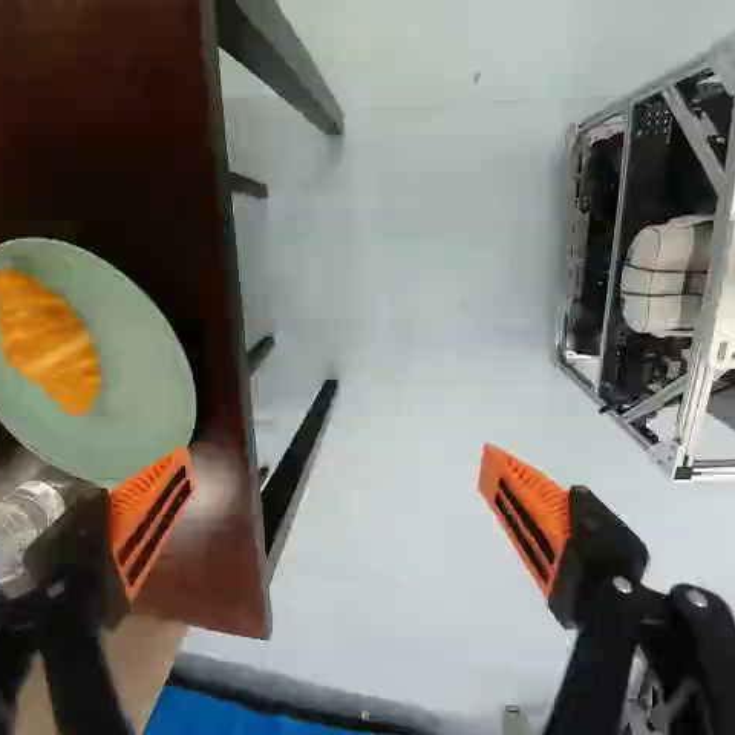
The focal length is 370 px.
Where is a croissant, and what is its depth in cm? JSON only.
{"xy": [43, 340], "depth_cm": 31.3}
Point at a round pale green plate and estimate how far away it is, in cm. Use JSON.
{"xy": [143, 412], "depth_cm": 36.8}
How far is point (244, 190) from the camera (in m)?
0.789
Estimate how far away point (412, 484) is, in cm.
120.9
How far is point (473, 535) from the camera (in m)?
1.260
